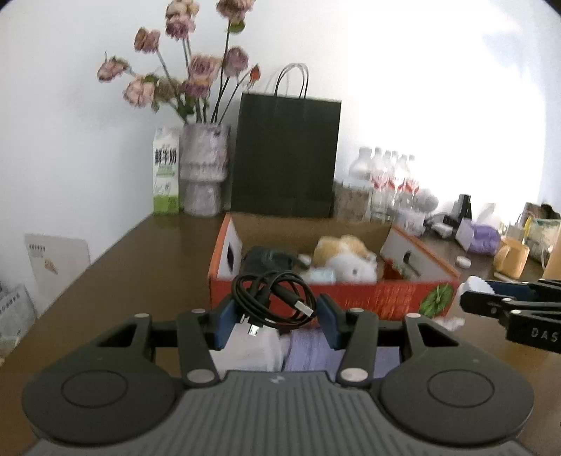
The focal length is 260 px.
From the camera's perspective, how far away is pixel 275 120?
1.975 feet

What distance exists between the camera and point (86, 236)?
2.575 feet

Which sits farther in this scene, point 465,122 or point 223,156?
point 465,122

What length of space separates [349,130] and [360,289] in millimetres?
587

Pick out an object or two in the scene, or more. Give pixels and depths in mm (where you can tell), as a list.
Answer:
- coiled black USB cable [274, 297]
- brown desk [148, 259]: 426 mm
- black paper bag [285, 154]: 627 mm
- open orange cardboard box [350, 297]: 277 mm
- tan-and-white plush toy [344, 258]: 381 mm
- green-and-white milk carton [164, 172]: 636 mm

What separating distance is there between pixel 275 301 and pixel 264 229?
0.753 ft

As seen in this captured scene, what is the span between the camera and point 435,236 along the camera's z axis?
70.0 centimetres

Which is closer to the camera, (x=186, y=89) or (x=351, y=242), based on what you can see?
(x=351, y=242)

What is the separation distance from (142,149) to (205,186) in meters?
0.28

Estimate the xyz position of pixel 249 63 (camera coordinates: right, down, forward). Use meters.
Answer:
(-0.082, -0.487, 0.629)

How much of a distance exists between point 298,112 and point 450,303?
20.95 inches

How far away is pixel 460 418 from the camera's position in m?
0.04

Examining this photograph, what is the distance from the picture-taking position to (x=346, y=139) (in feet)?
2.37

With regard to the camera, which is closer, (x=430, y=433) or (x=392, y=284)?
(x=430, y=433)

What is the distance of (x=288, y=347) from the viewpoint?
0.806 feet

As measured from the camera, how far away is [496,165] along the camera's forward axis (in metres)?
0.76

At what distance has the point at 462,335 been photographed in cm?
28.6

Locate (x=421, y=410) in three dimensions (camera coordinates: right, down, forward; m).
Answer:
(0.031, 0.038, 0.041)
